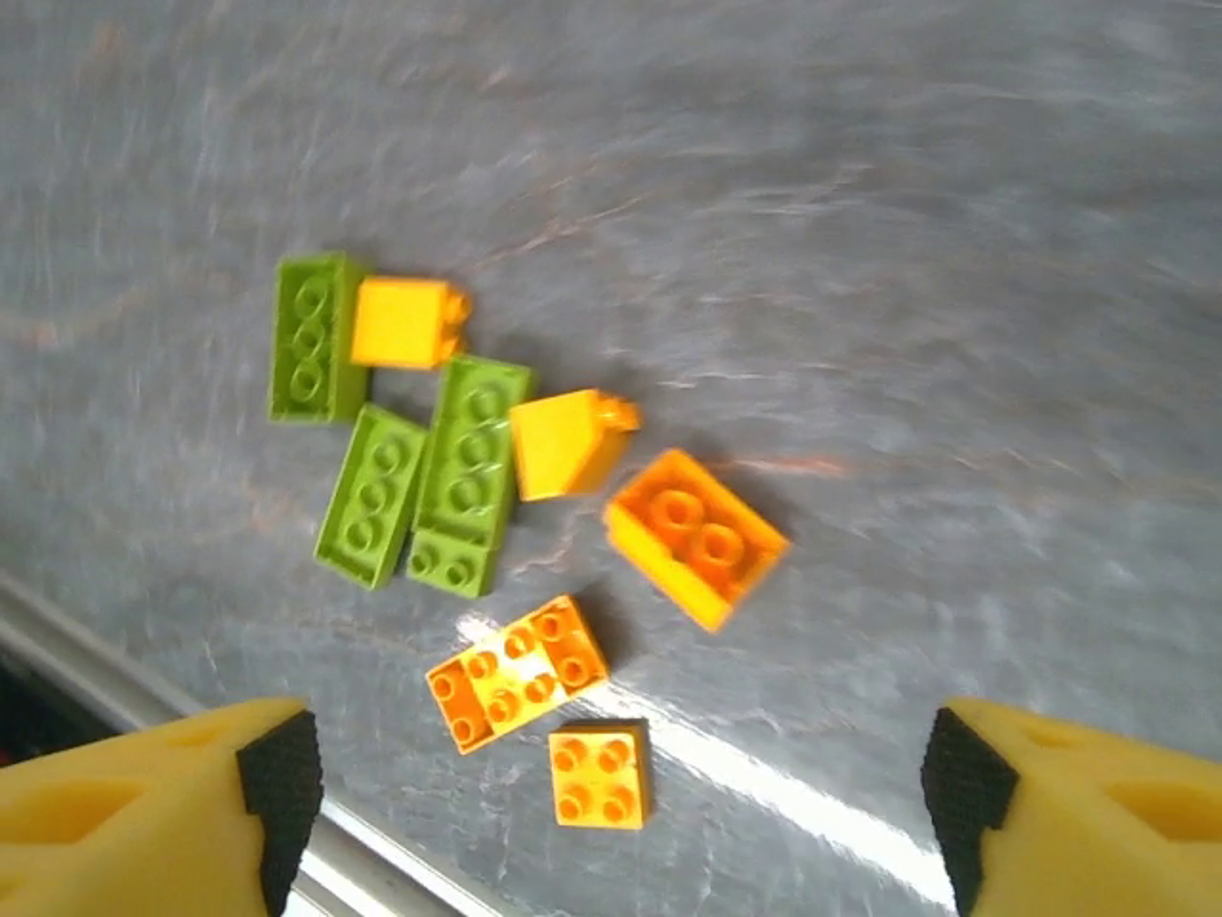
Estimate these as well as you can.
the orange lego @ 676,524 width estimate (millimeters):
48
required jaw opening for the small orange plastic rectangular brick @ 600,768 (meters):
0.034
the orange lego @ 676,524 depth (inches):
9.0
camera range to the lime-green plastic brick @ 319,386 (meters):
0.286
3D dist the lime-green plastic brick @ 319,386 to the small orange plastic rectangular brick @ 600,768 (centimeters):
17.4
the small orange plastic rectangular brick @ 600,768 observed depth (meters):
0.249
